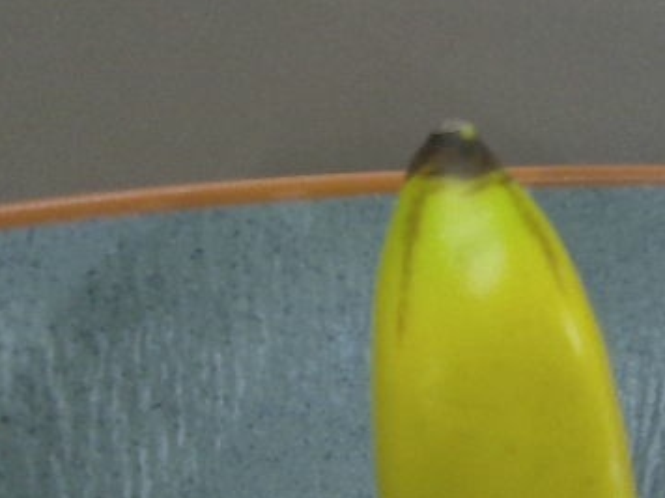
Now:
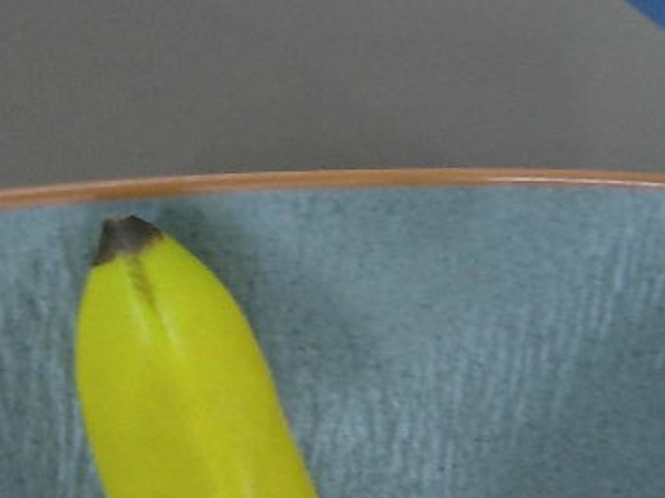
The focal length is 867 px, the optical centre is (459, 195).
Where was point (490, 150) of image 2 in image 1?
[596, 146]
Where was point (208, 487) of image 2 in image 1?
moved
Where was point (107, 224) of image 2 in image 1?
moved
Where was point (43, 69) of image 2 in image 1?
[87, 62]
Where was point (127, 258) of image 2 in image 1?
moved
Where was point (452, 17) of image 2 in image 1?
out of view
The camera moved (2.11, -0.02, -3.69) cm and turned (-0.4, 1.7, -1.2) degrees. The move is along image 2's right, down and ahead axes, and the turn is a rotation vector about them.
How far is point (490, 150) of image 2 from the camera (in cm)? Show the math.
In image 1: (596, 146)
Lens distortion: small
Without the rotation = (596, 146) rotated by (0.4, -1.7, 1.2) degrees = (571, 143)
Parallax in x = 571 - 490 = 81 px
Pixels from centre = 571 - 459 = 112 px
Depth = (focal length * move right - pixels from centre * move ahead) / parallax = (867 * 2.11 - 112 * (-3.69)) / 81 = (1829.37 - (-413.28)) / 81 = 2242.65 / 81 = 27.7 cm
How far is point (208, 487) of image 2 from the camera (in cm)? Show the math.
In image 1: it moved, so can't triangulate
Depth by eye ≈ 18.1 cm
